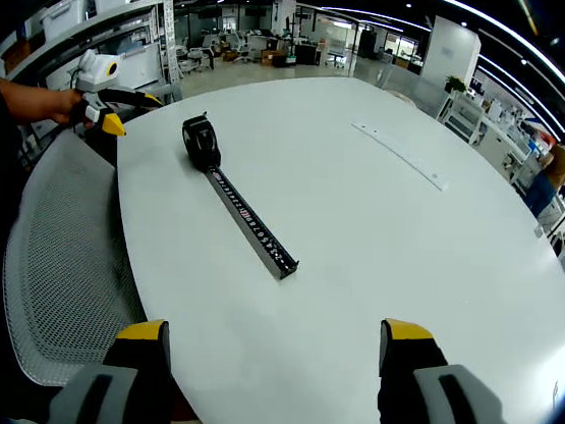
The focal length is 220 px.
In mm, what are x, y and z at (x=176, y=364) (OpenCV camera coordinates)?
(-112, 161, 166)

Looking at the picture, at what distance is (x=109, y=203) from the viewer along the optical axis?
0.306m

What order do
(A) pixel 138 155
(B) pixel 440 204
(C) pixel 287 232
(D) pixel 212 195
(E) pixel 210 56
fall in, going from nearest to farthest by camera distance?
(C) pixel 287 232
(D) pixel 212 195
(B) pixel 440 204
(A) pixel 138 155
(E) pixel 210 56

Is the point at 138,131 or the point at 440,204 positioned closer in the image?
the point at 440,204

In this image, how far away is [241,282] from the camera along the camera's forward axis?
239 millimetres

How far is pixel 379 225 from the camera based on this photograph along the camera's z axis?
31.1 centimetres

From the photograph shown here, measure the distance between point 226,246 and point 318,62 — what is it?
5.455m

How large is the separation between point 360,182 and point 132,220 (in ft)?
1.293

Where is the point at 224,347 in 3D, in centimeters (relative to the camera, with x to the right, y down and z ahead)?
(-6.0, 14.1, 18.8)

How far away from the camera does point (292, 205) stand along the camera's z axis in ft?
1.060

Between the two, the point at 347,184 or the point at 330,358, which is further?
the point at 347,184

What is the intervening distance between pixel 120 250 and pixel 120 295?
85 mm

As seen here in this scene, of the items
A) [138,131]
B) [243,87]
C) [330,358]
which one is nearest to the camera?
[330,358]

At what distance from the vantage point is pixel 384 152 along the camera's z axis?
0.458 metres

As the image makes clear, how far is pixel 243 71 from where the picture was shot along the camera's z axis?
3527mm

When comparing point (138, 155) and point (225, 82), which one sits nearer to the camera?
point (138, 155)

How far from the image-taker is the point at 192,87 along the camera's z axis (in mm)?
2911

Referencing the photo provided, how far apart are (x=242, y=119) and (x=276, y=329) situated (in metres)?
0.472

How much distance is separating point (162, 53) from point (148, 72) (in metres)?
0.147

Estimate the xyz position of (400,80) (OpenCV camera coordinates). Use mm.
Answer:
(680, -765, 932)

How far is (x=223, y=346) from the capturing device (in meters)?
0.189

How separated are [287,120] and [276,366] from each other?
1.670ft

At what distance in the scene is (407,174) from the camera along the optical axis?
1.350 ft
